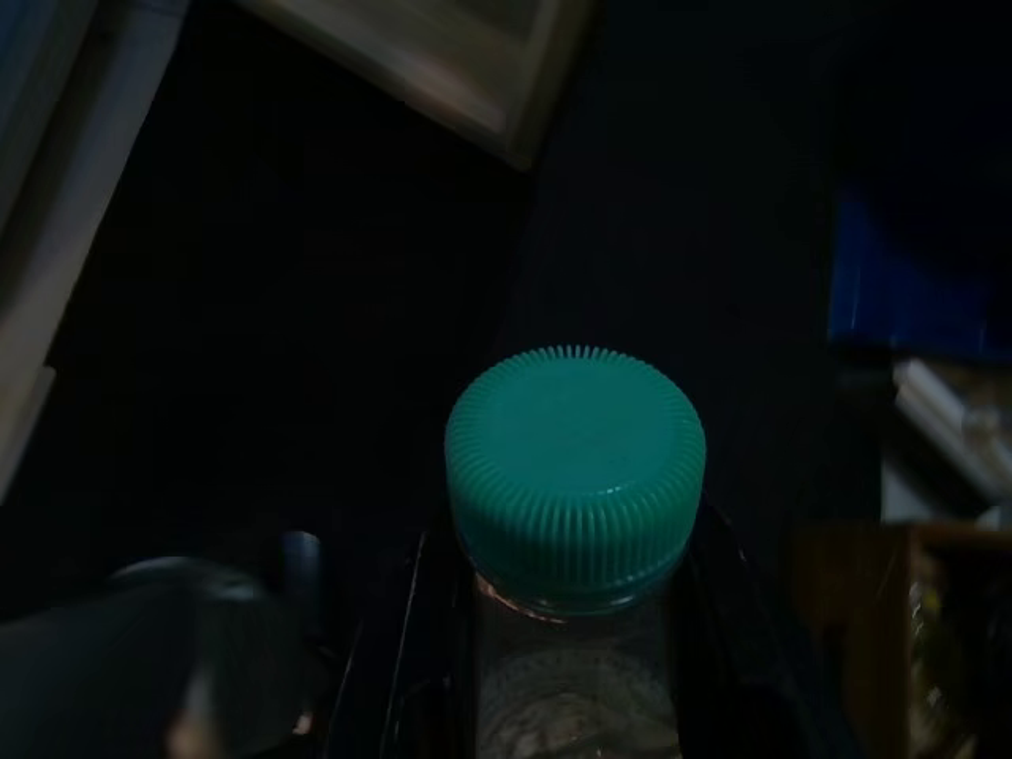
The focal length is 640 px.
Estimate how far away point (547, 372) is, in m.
0.078
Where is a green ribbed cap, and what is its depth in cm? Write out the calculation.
Position in the image: (577, 446)
Opposite edges: (448, 479), (701, 479)
Apparent size = 701 - 448 = 253 px
Actual size ~ 2.7 cm
Distance = focal length * actual size / apparent size = 640 * 2.7 / 253 = 6.8 cm
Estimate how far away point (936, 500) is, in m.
0.597
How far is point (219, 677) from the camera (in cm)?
26.5
